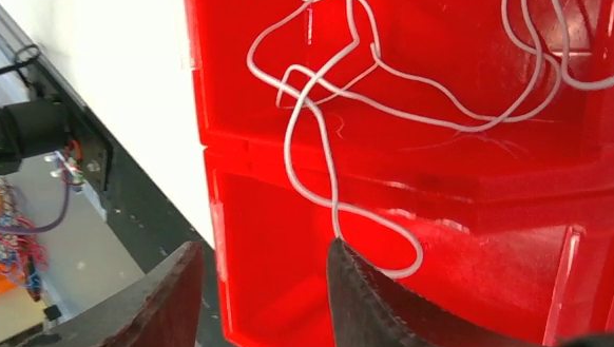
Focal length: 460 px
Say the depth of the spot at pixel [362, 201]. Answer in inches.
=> 6.9 inches
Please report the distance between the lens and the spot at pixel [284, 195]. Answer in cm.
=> 27.1 centimetres
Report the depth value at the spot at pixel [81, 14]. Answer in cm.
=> 43.5 centimetres
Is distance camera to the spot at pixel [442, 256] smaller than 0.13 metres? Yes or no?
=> No
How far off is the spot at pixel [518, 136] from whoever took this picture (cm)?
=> 18.1 centimetres
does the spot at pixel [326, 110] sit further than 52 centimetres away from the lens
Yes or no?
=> No
